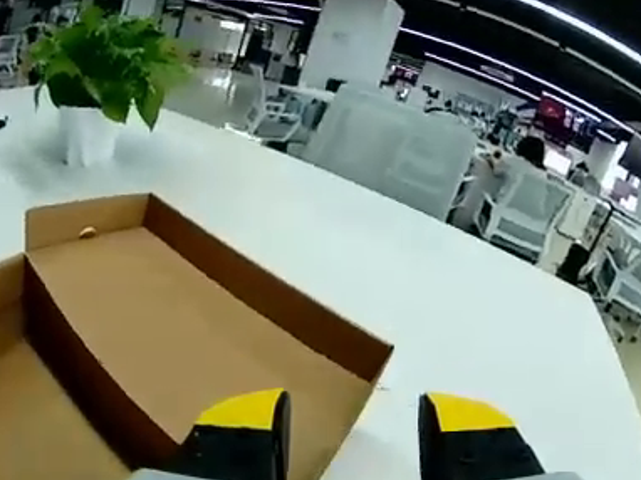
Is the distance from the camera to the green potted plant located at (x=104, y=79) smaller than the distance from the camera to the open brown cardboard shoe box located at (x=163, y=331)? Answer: No.
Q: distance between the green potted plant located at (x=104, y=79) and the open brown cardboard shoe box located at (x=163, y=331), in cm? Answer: 52.7
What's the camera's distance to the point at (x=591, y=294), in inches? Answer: 92.1
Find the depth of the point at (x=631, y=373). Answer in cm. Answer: 170.6
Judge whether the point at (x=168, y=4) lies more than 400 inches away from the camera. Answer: No.
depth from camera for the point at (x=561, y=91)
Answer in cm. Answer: 383.0
